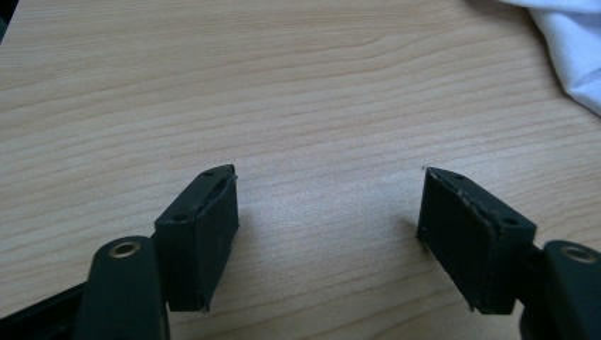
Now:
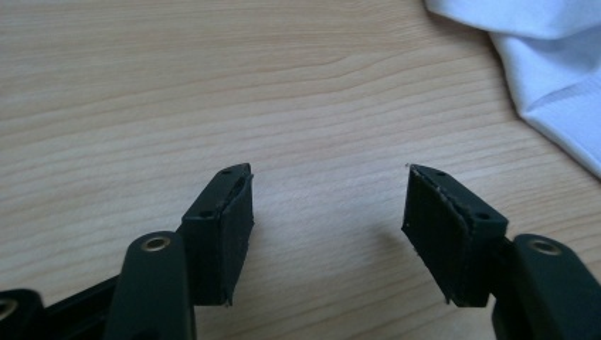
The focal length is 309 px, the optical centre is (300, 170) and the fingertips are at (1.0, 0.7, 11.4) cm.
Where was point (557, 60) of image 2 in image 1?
out of view
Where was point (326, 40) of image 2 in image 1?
[360, 22]
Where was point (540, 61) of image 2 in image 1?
[589, 36]
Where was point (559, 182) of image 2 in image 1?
out of view
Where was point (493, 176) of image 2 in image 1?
[539, 152]
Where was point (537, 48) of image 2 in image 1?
[585, 24]
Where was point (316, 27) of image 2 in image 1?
[350, 10]
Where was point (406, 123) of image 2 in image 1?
[444, 101]
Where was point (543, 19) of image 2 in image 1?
out of view
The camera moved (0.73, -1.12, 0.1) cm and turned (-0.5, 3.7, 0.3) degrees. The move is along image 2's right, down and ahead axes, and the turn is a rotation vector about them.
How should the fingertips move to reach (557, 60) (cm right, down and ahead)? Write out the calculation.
In image 1: out of view, so can't triangulate
Estimated depth ≈ 14.8 cm
Right of the camera = (x - centre x) × depth / focal length = (557 - 300) × 14.8 / 309 = 12.3 cm
Down from the camera = (y - centre y) × depth / focal length = (60 - 170) × 14.8 / 309 = -5.3 cm
Offset = (right, down, depth) - fingertips = (12.3, -5.3, 14.8) - (1.0, 0.7, 11.4) = (11.3, -6.0, 3.4) cm
Between the fingers? no
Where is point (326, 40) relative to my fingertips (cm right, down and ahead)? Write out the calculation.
In image 1: (360, 22)
Lens distortion: small
With the camera's turn undone = (360, 22) rotated by (0.5, -3.7, -0.3) degrees = (339, 20)
Disparity in y = 20 - 40 = -20 px
Pixels from centre = 20 - 170 = -150 px
Depth = (focal length × move down - pixels from centre × move ahead) / disparity = (309 × (-1.12) - (-150) × 0.1) / (-20) = (-346.08 - (-15)) / (-20) = -331.08 / (-20) = 16.6 cm
Right of the camera = (x - centre x) × depth / focal length = (326 - 300) × 16.6 / 309 = 1.4 cm
Down from the camera = (y - centre y) × depth / focal length = (40 - 170) × 16.6 / 309 = -7.0 cm
Offset = (right, down, depth) - fingertips = (1.4, -7.0, 16.6) - (1.0, 0.7, 11.4) = (0.4, -7.7, 5.2) cm
Between the fingers? no
